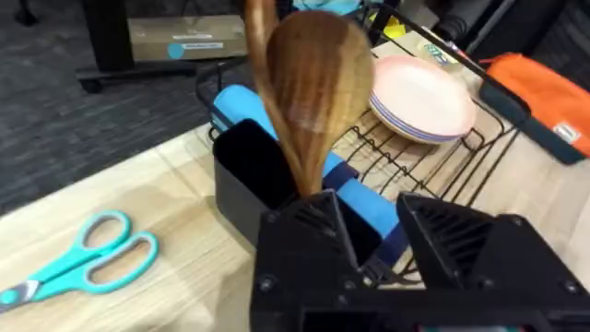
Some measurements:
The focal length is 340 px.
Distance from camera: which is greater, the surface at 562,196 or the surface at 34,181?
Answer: the surface at 34,181
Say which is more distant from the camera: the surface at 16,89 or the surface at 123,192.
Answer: the surface at 16,89
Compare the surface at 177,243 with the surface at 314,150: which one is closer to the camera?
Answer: the surface at 314,150
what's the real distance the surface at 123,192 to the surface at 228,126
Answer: approx. 134 mm
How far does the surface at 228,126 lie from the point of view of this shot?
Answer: approx. 368 mm
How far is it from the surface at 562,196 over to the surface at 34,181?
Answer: approx. 1473 mm
